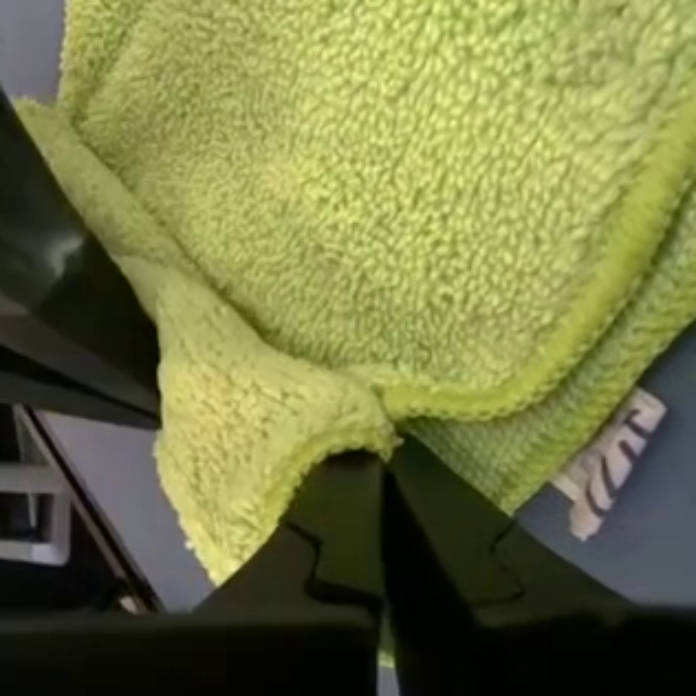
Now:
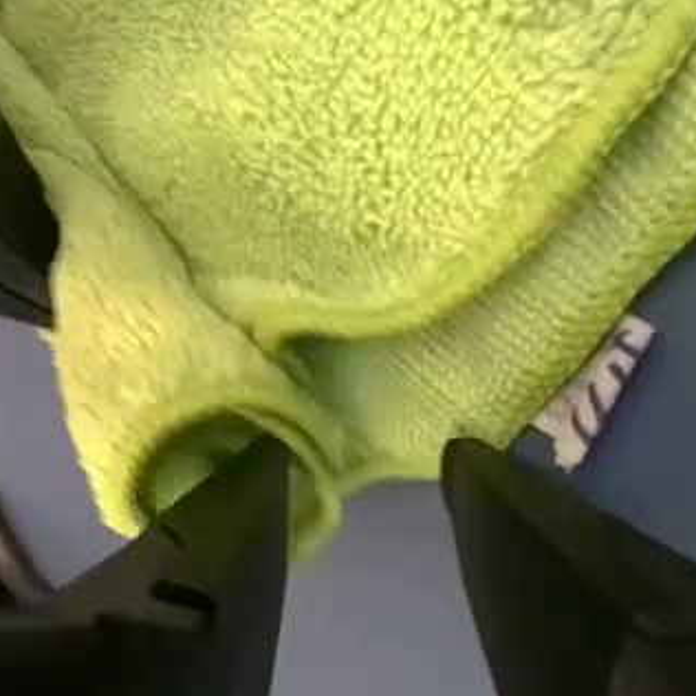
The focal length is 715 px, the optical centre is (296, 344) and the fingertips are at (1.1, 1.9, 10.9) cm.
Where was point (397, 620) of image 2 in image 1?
out of view
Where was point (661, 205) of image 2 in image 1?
[672, 281]
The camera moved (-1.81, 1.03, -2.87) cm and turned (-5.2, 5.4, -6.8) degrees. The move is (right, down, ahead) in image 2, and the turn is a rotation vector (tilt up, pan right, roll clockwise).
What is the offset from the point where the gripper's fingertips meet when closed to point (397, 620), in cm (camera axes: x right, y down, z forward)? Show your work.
Same point in image 1: out of view, so can't triangulate
Depth by eye ≈ 14.0 cm
Right of the camera = (x - centre x) · depth / focal length = (397 - 296) · 14.0 / 715 = 2.0 cm
Down from the camera = (y - centre y) · depth / focal length = (620 - 344) · 14.0 / 715 = 5.4 cm
Offset = (right, down, depth) - fingertips = (2.0, 5.4, 14.0) - (1.1, 1.9, 10.9) = (0.9, 3.5, 3.1) cm
Between the fingers? no
